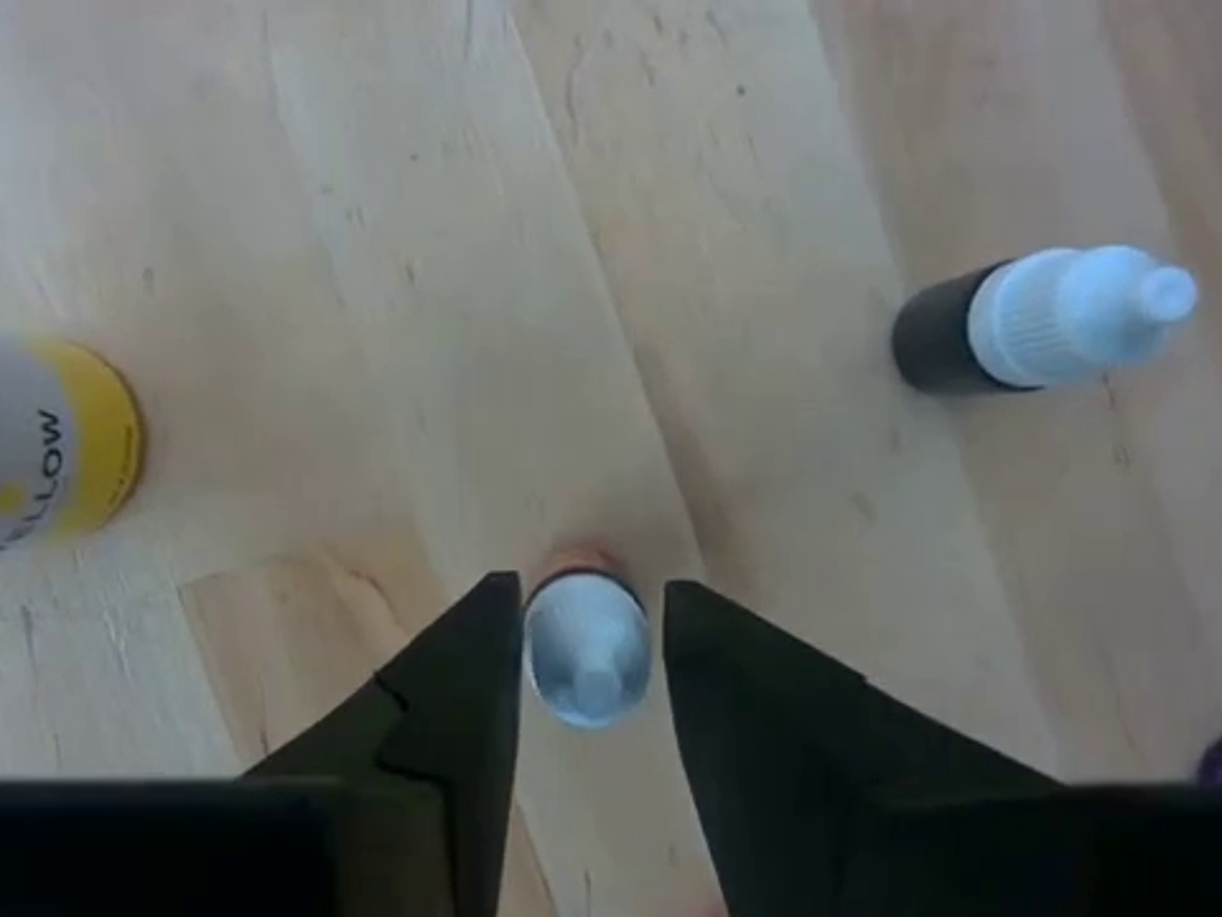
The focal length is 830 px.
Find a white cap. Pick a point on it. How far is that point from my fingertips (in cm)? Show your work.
Where the fingertips would meet: pixel (595, 611), depth ~ 11.0 cm
White cap: pixel (1075, 309), depth ~ 9.6 cm
Forward = object depth - fingertip depth = 9.6 - 11.0 = -1.4 cm
Right of the fingertips ~ 5.5 cm
Down from the fingertips ~ -3.8 cm
Total distance = sqrt(forward**2 + right**2 + down**2) = sqrt((-1.4)**2 + 5.5**2 + (-3.8)**2) = 6.8 cm
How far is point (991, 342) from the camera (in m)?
0.109
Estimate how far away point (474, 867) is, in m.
0.071
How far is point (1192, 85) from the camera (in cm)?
13.3
